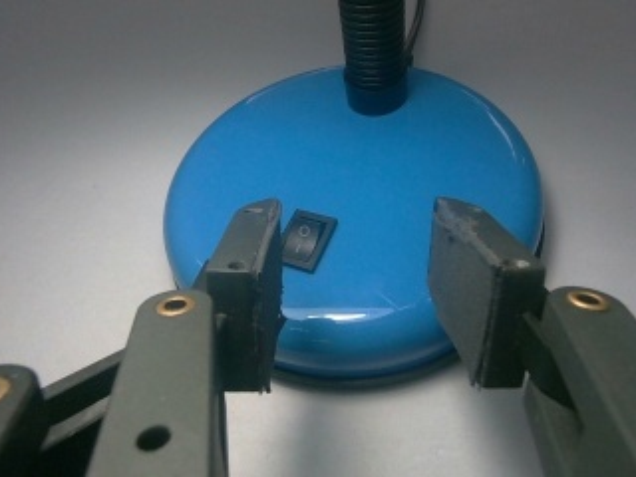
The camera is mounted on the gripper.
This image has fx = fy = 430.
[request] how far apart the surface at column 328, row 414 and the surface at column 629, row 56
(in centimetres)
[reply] About 22.3 cm.
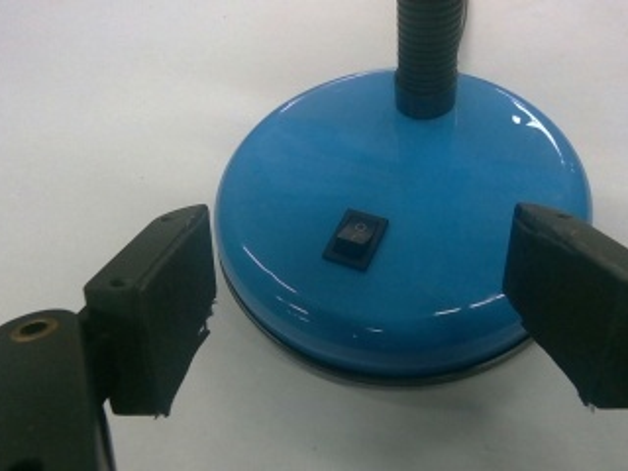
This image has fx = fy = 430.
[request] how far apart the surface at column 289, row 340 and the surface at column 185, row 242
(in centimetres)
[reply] About 6.5 cm.
